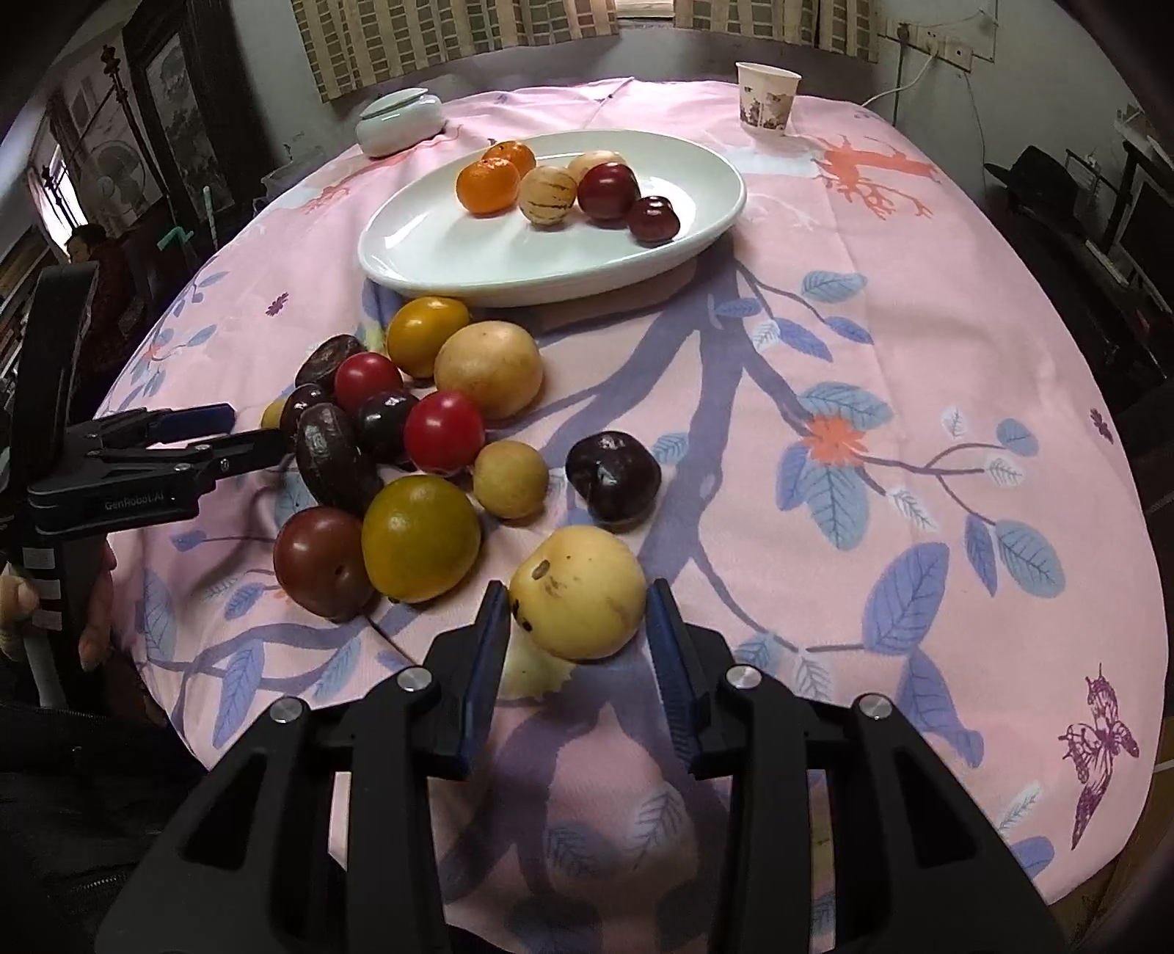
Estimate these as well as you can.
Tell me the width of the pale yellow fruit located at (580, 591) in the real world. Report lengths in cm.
about 4 cm
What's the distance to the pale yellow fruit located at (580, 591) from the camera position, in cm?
about 11 cm
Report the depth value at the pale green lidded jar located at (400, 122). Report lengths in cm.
about 45 cm
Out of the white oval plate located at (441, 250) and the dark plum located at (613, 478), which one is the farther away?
the white oval plate
